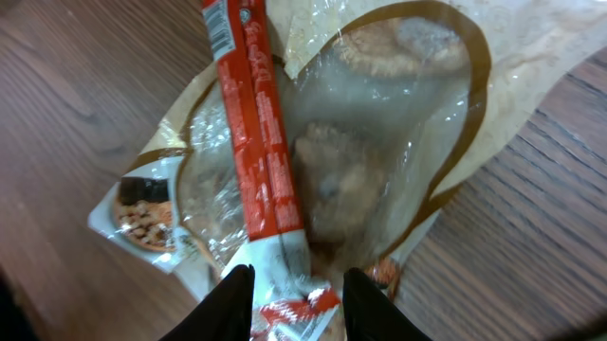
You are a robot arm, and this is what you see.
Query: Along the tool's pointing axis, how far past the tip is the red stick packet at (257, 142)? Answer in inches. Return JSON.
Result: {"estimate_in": 1.7}
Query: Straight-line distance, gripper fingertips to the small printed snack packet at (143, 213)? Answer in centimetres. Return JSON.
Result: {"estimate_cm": 9.8}
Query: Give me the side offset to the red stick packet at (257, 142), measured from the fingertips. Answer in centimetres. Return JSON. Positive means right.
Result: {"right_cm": -1.7}
